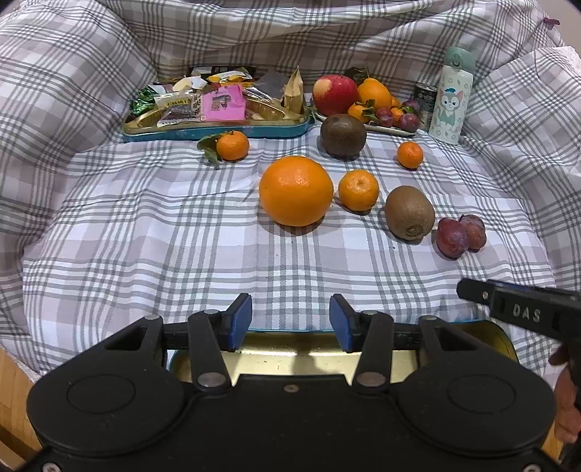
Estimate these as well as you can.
Report the depth value at pixel (239, 117).
1: 36.7 cm 2: 141.8 cm 3: 57.6 cm 4: 90.4 cm
1
What depth does the camera see pixel (221, 286) at?
1: 14.4 cm 2: 5.8 cm 3: 22.7 cm 4: 9.1 cm
3
What's the extra depth of pixel (135, 105) beyond pixel (65, 273)?
1: 8.4 cm 2: 14.4 cm
2
For this image, determine the depth of pixel (266, 10).
1: 15.9 cm 2: 34.8 cm
2
How far are pixel (485, 163) and pixel (221, 286) from each other?
1: 49.5 cm 2: 26.6 cm
1
